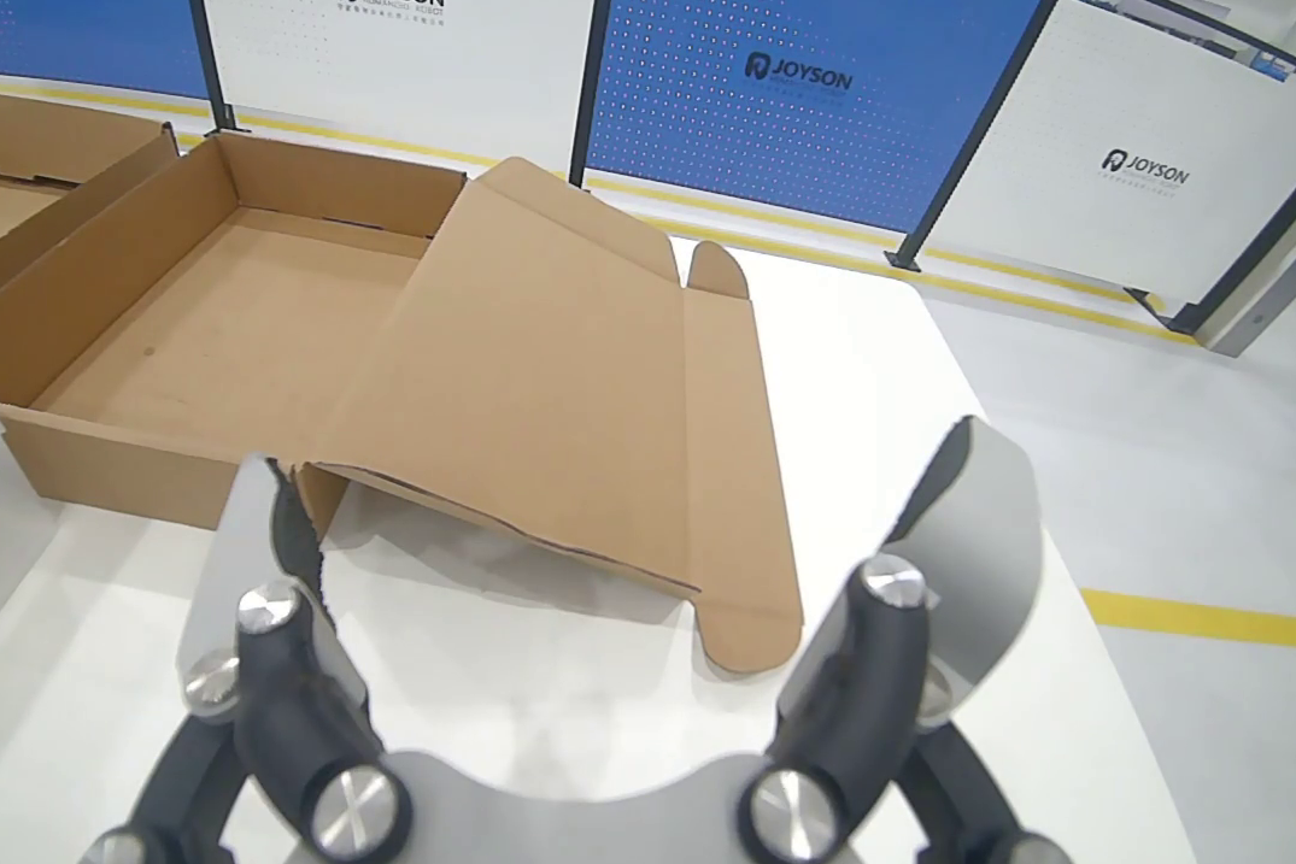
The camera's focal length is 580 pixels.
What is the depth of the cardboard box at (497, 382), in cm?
36.5
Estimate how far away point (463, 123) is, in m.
2.322
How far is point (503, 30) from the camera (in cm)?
206.3
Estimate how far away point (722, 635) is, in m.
0.291
